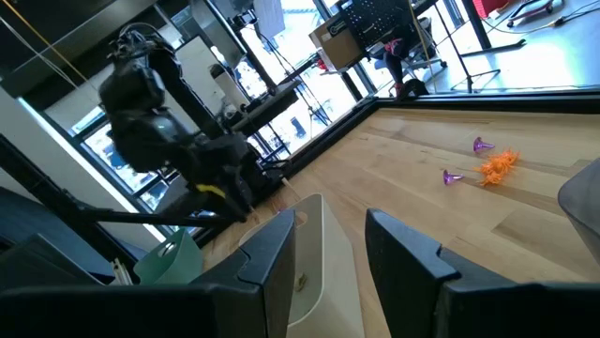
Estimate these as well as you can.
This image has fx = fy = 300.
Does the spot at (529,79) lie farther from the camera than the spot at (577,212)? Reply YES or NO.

YES

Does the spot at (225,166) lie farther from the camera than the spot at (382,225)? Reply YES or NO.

YES

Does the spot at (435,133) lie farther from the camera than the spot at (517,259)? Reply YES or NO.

YES

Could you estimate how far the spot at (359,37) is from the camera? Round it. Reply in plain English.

It's about 228 cm away.

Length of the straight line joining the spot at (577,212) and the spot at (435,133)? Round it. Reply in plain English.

Best guess: 35 cm.

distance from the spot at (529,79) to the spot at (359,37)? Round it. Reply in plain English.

Looks like 125 cm.

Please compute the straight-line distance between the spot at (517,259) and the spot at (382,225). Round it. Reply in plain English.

Just about 23 cm.

